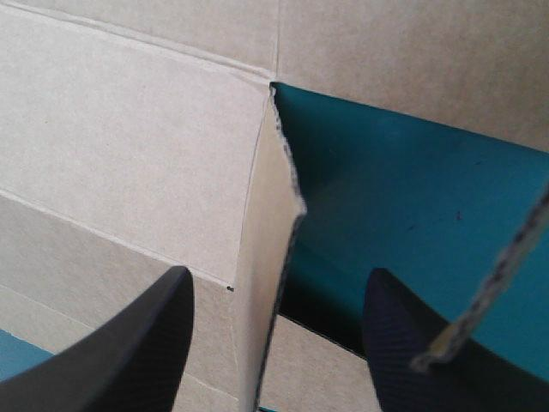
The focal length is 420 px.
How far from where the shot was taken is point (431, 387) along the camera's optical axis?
2.94 inches

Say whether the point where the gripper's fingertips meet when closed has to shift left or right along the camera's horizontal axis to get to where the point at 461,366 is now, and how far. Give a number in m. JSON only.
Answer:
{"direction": "right", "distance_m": 0.031}

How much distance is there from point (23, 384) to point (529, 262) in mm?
163

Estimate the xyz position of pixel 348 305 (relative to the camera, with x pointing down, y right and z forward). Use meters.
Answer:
(0.060, 0.038, 0.214)

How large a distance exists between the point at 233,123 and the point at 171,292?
9.4cm

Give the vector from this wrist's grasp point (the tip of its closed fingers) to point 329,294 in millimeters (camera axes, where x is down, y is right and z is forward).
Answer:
(23, 27, 93)

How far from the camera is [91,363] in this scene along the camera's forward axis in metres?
0.072

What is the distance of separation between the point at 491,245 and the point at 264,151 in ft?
0.307

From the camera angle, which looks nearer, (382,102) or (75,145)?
(382,102)

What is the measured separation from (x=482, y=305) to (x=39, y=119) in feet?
0.771

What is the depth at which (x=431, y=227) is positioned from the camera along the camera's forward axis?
0.550 feet

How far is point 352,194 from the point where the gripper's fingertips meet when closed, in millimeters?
68

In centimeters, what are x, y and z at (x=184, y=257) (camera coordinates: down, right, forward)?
(4.1, -5.1, 24.6)

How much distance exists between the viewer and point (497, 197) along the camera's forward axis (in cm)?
15.0

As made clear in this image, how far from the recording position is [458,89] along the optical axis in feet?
0.440

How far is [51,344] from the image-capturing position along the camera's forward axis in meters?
0.430

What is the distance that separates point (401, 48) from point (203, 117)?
0.284 ft

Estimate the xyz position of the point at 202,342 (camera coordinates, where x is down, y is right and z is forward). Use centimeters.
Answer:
(10.9, -5.0, 29.7)

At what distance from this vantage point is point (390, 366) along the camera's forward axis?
0.098 metres

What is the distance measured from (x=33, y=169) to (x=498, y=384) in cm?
26.8

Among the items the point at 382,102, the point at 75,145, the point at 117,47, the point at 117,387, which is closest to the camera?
the point at 117,387

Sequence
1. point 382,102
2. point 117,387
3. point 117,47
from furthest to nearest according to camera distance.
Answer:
point 117,47, point 382,102, point 117,387

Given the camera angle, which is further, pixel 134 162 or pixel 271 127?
pixel 134 162

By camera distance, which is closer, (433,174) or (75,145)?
(433,174)

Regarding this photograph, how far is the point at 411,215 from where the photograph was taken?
169 millimetres

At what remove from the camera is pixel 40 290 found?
363 mm

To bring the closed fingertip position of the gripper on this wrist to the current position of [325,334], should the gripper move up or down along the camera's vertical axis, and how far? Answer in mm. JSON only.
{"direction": "down", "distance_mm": 49}
